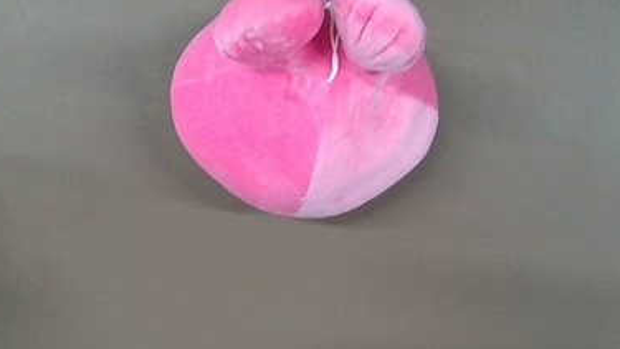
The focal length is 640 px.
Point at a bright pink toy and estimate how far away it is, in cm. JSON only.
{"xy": [306, 93], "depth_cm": 37.3}
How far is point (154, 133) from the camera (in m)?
0.53
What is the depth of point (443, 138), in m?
0.52
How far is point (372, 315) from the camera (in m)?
0.55
